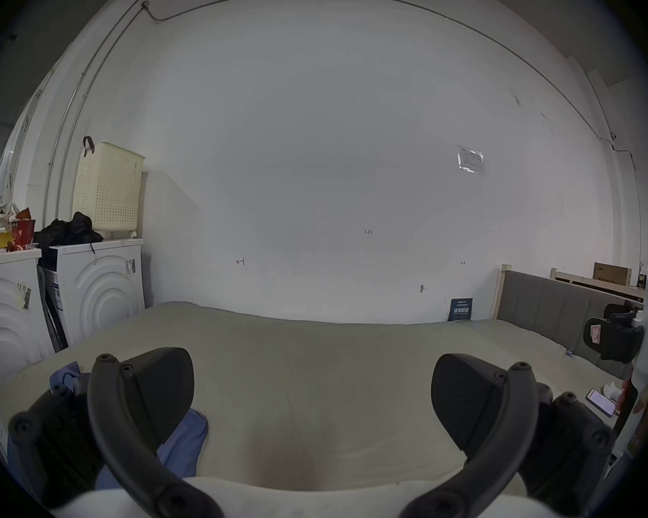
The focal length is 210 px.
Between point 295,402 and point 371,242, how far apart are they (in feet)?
2.647

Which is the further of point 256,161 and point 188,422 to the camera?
point 256,161

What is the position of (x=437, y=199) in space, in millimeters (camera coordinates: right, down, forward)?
(630, -323, 1047)

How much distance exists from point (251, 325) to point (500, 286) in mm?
1465

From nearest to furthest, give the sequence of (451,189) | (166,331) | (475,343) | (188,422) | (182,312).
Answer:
(188,422)
(166,331)
(475,343)
(182,312)
(451,189)

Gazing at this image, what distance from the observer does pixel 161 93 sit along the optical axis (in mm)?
880

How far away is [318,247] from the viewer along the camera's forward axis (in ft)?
3.437

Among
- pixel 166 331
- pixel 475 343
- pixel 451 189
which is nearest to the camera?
pixel 166 331

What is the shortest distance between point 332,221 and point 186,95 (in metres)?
1.267

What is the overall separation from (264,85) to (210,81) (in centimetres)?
38.9

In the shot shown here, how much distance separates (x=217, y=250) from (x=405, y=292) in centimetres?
102.8

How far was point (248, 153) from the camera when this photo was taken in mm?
977

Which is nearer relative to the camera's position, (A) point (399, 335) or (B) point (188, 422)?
(B) point (188, 422)

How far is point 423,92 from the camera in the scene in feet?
3.157

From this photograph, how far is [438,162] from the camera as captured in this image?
102.2 centimetres

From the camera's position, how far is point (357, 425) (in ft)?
1.279

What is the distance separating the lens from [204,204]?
1.003 m

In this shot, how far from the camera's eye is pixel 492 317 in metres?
1.087

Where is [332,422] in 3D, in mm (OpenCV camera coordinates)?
(24, 374, 395)

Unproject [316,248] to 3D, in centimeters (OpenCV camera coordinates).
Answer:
(-3.6, -5.1, 104.8)

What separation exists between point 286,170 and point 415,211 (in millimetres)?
699

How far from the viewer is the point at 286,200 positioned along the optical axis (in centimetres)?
101.6

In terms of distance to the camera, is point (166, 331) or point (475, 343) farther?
point (475, 343)
